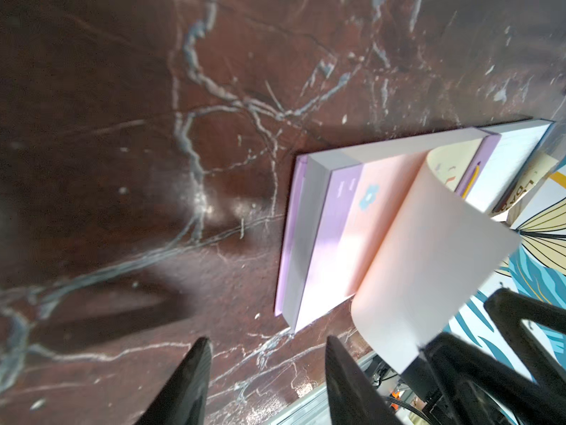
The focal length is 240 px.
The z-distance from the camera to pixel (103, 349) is 3.3 inches.
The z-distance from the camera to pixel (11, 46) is 1.6 inches.
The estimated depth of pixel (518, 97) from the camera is 7.8 inches.
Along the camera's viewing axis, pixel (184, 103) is 2.4 inches out.
